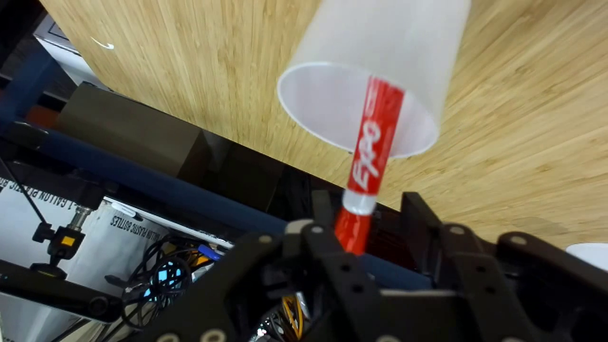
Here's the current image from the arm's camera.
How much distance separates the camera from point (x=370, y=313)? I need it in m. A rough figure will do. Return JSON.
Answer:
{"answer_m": 0.08}
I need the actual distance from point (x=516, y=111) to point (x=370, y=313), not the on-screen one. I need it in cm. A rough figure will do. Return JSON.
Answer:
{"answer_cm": 22}
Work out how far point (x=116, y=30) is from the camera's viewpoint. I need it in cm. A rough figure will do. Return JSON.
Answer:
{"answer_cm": 34}
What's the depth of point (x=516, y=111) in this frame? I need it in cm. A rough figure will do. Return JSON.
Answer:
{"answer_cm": 24}
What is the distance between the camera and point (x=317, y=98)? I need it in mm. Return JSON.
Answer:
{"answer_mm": 172}
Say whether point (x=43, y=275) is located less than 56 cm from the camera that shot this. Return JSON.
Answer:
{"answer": true}
